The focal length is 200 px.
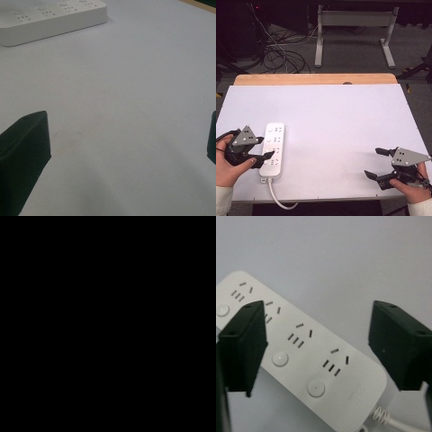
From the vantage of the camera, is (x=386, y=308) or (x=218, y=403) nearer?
(x=218, y=403)

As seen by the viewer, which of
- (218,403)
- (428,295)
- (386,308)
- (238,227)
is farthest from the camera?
(238,227)

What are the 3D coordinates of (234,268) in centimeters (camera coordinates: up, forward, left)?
(7.8, 26.0, 12.5)

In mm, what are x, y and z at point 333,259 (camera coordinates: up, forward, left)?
(87, 267, -12)

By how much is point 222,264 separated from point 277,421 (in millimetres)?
220

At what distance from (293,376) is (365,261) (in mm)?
180

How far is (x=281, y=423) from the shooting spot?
0.182 metres

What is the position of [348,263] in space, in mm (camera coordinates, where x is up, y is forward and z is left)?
(81, 264, -32)

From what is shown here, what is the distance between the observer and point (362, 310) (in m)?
0.234

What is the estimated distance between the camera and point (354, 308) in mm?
235

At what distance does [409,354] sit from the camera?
8.1cm

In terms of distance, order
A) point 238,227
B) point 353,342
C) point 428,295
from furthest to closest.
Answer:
1. point 238,227
2. point 428,295
3. point 353,342

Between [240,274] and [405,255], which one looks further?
[405,255]

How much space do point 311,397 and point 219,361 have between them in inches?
4.45

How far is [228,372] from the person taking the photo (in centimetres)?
7.4

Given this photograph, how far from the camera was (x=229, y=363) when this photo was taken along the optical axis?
2.89 inches

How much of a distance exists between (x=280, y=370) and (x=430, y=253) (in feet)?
0.804

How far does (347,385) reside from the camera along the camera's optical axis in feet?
0.552

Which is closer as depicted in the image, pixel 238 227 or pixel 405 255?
pixel 405 255

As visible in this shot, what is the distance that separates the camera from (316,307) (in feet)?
0.772

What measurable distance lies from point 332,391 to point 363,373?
1.24 inches

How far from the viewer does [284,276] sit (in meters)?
0.255

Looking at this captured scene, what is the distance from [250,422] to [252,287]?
139mm
